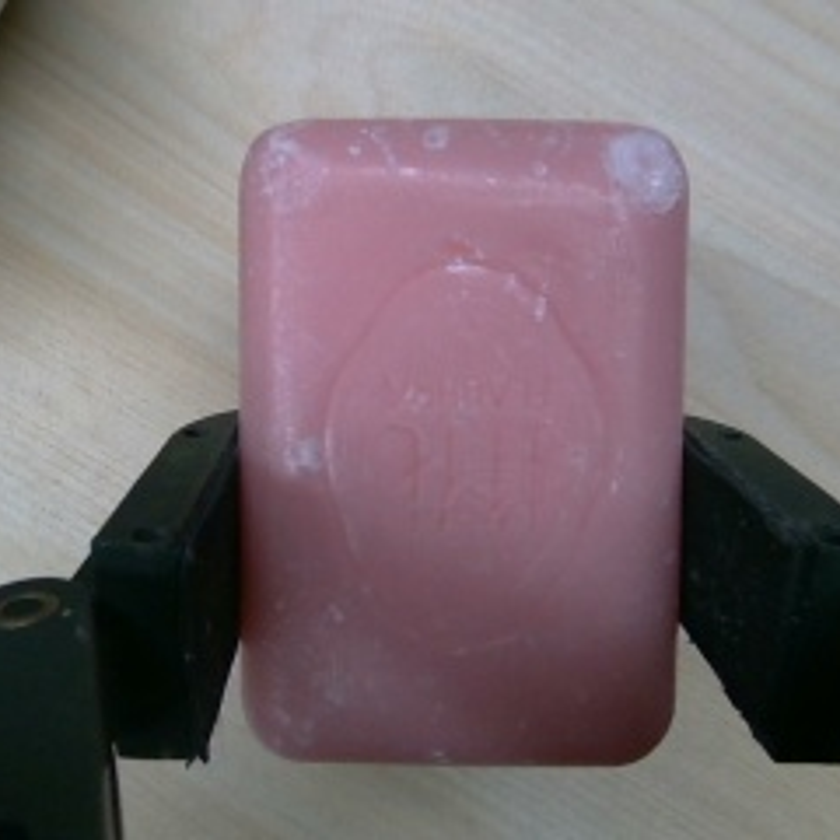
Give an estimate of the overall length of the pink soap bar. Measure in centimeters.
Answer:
7.3 cm
